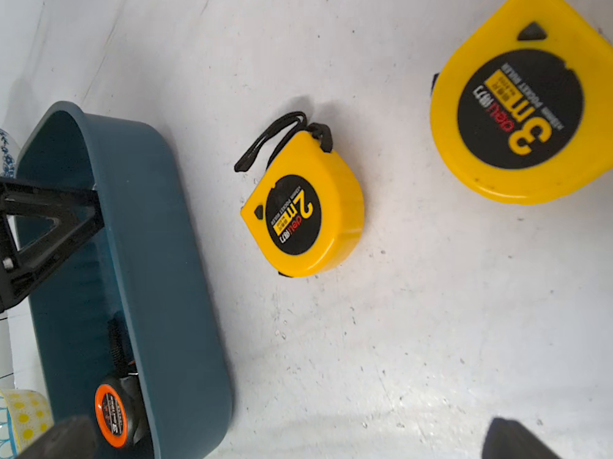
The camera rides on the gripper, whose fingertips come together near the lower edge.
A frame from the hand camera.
if the hand moves 0.2 m straight ahead, does it still fall short of the orange tape measure at pixel (114, 413)
[A] No
[B] Yes

A

State whether the orange tape measure at pixel (114, 413) appears left or right of the gripper.
[A] left
[B] right

A

